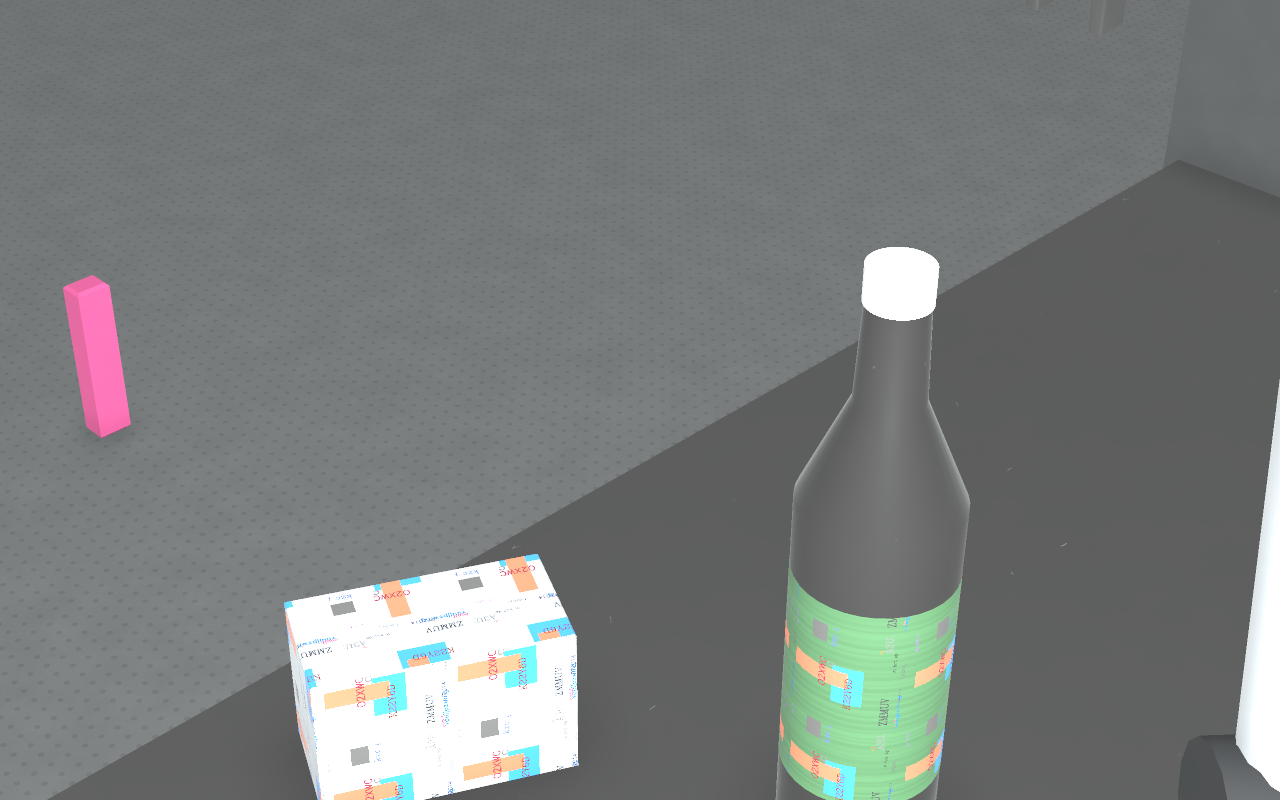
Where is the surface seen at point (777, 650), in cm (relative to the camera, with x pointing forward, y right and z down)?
(109.0, 7.3, 13.3)

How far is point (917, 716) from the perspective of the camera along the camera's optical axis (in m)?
0.914

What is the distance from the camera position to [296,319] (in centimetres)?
284.2

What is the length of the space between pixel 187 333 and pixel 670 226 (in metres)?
0.733

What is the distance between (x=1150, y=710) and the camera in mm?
1052

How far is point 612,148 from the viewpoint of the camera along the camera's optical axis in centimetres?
329.3

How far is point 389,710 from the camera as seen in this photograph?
95.7cm

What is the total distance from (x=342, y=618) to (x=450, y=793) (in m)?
0.102

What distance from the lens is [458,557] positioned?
2.394 m

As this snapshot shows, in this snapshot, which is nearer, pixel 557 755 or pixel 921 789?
pixel 921 789

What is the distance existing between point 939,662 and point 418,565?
152.8 cm

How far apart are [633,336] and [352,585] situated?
63.5 cm

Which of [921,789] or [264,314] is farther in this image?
[264,314]

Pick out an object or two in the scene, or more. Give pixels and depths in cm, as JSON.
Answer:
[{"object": "bottle", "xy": [875, 566], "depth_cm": 86.1}]

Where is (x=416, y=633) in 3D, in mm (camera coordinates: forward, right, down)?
(969, -105, 110)

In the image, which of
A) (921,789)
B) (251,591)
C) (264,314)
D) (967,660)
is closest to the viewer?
(921,789)

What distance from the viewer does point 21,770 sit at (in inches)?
82.42

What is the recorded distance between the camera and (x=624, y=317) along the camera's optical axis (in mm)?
2852
